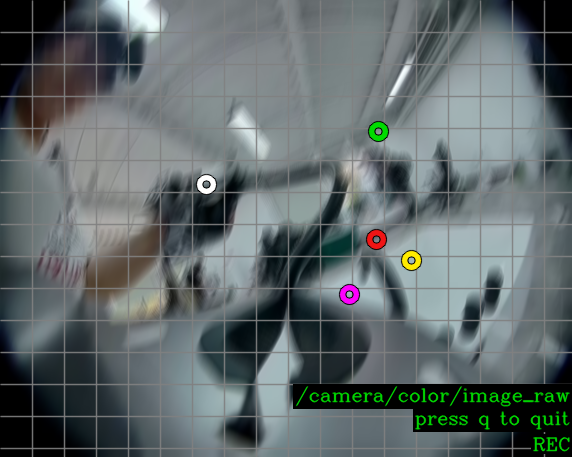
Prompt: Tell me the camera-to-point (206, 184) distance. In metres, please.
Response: approximately 0.20m

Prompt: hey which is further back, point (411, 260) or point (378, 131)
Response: point (378, 131)

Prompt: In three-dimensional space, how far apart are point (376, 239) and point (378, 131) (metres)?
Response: approximately 3.05m

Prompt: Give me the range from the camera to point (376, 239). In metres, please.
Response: approximately 2.65m

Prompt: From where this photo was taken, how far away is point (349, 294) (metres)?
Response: approximately 0.74m

